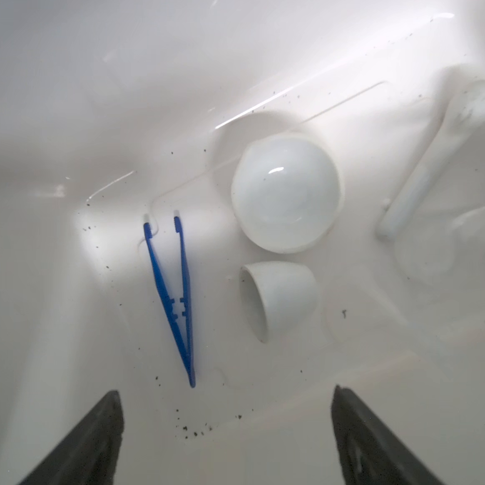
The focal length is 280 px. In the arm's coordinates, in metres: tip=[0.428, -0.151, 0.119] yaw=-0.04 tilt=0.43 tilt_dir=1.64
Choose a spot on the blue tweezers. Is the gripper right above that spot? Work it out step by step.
Blue tweezers: pixel (186, 354)
Spot straight below the gripper: (231, 317)
Gap right in the image: about -0.032 m
Gap up in the image: about -0.024 m
Image right, in the arm's axes = (cos(yaw), sin(yaw)) = (cos(-0.04), sin(-0.04)) = (0.999, -0.040)
Image up, in the arm's axes = (-sin(yaw), cos(yaw)) = (0.040, 0.999)
Move = gap right * image right + gap up * image up = -0.032 * (0.999, -0.040) + (-0.024) * (0.040, 0.999) = (-0.033, -0.023) m
Goal = tip + move = (0.428, -0.151) + (-0.033, -0.023) = (0.395, -0.174) m
Distance to move = sqrt((-0.033)^2 + (-0.023)^2) = 0.040 m
Lined up (within 0.02 m)? 0.040 >= 0.02, so no
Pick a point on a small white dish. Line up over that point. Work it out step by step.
Small white dish: pixel (286, 180)
Spot straight below the gripper: (231, 317)
Gap right in the image: about 0.036 m
Gap up in the image: about 0.086 m
Image right, in the arm's axes = (cos(yaw), sin(yaw)) = (cos(-0.04), sin(-0.04)) = (0.999, -0.040)
Image up, in the arm's axes = (-sin(yaw), cos(yaw)) = (0.040, 0.999)
Move = gap right * image right + gap up * image up = 0.036 * (0.999, -0.040) + 0.086 * (0.040, 0.999) = (0.039, 0.084) m
Goal = tip + move = (0.428, -0.151) + (0.039, 0.084) = (0.467, -0.067) m
Distance to move = sqrt(0.039^2 + 0.084^2) = 0.093 m
Lined up already (within 0.02 m)? 0.093 >= 0.02, so no
